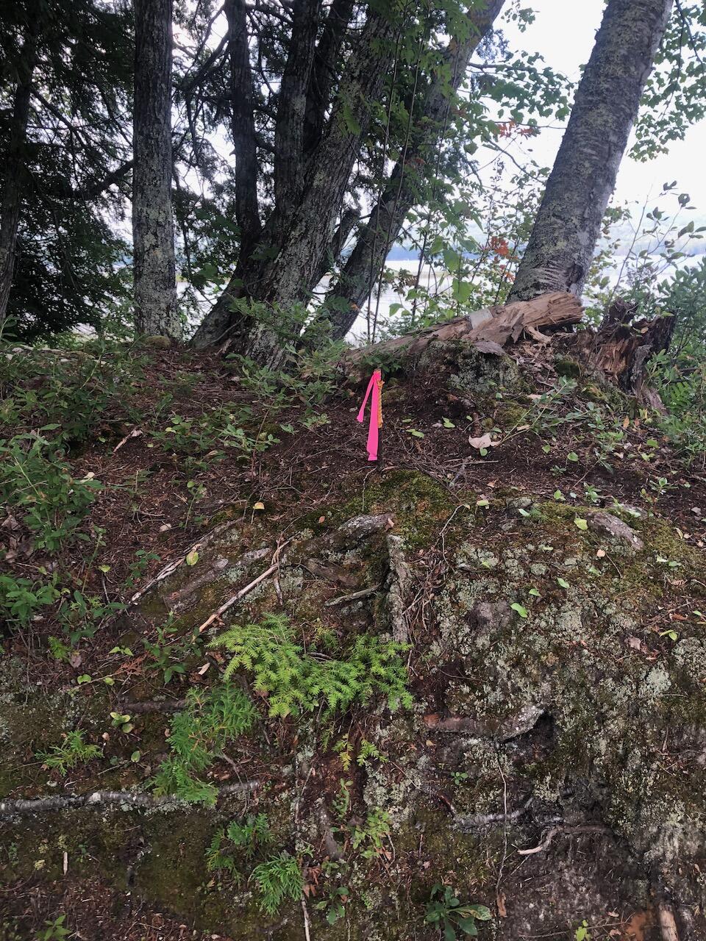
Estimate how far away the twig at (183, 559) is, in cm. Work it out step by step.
Edge pixels: (130, 603), (230, 521)
Actual size: about 34.8 cm
Size in the image = sqrt((230 - 130)^2 + (603 - 521)^2) = 129 px
Focal length: about 760 px
Distance = focal length * actual size / size in the image = 760 * 34.8 / 129 = 205.0 cm
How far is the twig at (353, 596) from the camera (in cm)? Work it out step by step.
Edge pixels: (325, 605), (379, 588)
Actual size: about 14.9 cm
Size in the image = sqrt((379 - 325)^2 + (605 - 588)^2) = 57 px
Distance = focal length * actual size / size in the image = 760 * 14.9 / 57 = 198.7 cm
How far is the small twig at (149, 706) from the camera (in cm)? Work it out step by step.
Edge pixels: (120, 709), (185, 705)
Actual size: about 15.9 cm
Size in the image = sqrt((185 - 120)^2 + (709 - 705)^2) = 65 px
Distance = focal length * actual size / size in the image = 760 * 15.9 / 65 = 185.9 cm
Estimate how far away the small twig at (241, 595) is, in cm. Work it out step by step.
Edge pixels: (198, 630), (278, 562)
Actual size: about 27.7 cm
Size in the image = sqrt((278 - 198)^2 + (630 - 562)^2) = 105 px
Distance = focal length * actual size / size in the image = 760 * 27.7 / 105 = 200.5 cm
